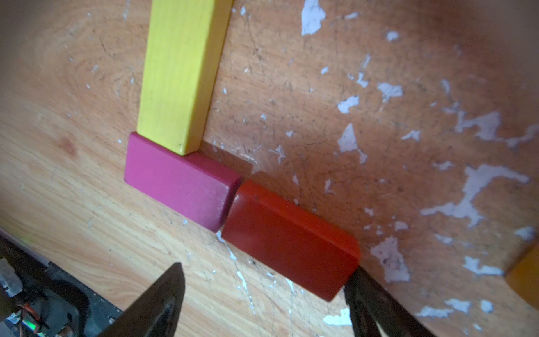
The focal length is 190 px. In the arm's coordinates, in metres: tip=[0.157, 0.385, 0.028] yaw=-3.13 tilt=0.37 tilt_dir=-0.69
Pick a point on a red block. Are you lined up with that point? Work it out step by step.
Red block: at (288, 242)
Spot straight below the gripper: (271, 253)
Error right in the image ≈ 0.012 m
Error up in the image ≈ 0.020 m
Image right, in the arm's axes = (cos(yaw), sin(yaw)) = (cos(-3.13), sin(-3.13)) = (-1.000, -0.012)
Image up, in the arm's axes = (-sin(yaw), cos(yaw)) = (0.012, -1.000)
Move = error right × image right + error up × image up = 0.012 × (-1.000, -0.012) + 0.020 × (0.012, -1.000) = (-0.012, -0.020) m
Goal = tip + move = (0.157, 0.385) + (-0.012, -0.020) = (0.145, 0.365) m
Length of the move = √((-0.012)² + (-0.020)²) = 0.023 m
Lined up (within 0.02 m)? 0.023 ≥ 0.02, so no
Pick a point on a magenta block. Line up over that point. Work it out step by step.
Magenta block: at (177, 187)
Spot straight below the gripper: (271, 253)
Error right in the image ≈ -0.046 m
Error up in the image ≈ 0.039 m
Image right, in the arm's axes = (cos(yaw), sin(yaw)) = (cos(-3.13), sin(-3.13)) = (-1.000, -0.012)
Image up, in the arm's axes = (-sin(yaw), cos(yaw)) = (0.012, -1.000)
Move = error right × image right + error up × image up = -0.046 × (-1.000, -0.012) + 0.039 × (0.012, -1.000) = (0.046, -0.038) m
Goal = tip + move = (0.157, 0.385) + (0.046, -0.038) = (0.203, 0.347) m
Length of the move = √(0.046² + (-0.038)²) = 0.060 m
Lined up to begin with (within 0.02 m)? 0.060 ≥ 0.02, so no
